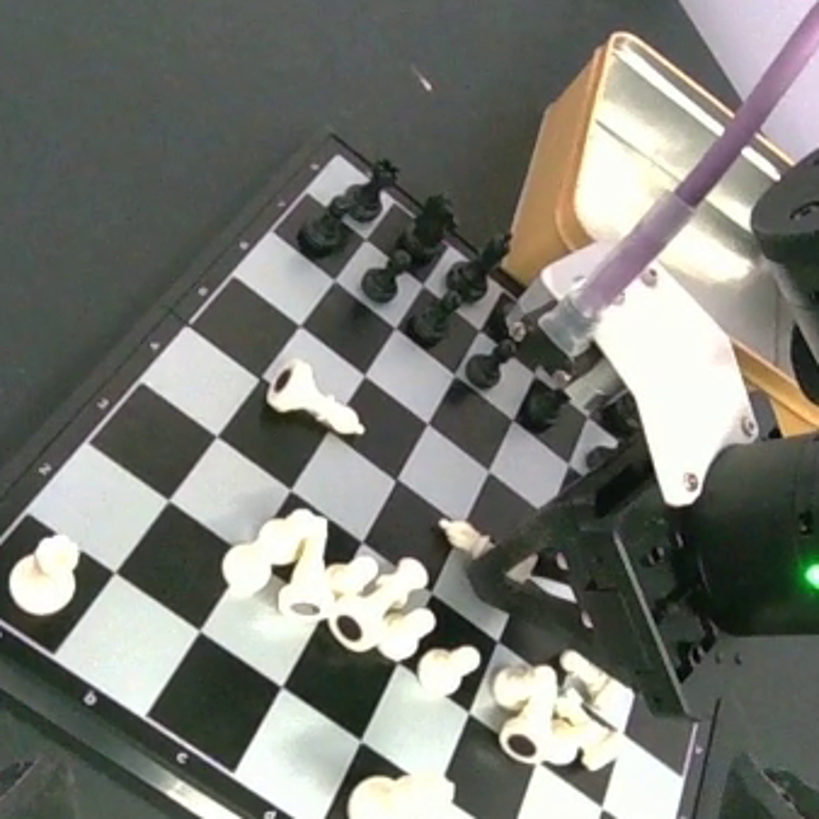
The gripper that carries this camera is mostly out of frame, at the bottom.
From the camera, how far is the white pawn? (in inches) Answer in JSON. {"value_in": 10.6}
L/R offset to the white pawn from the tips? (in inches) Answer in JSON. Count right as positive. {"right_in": -4.0}
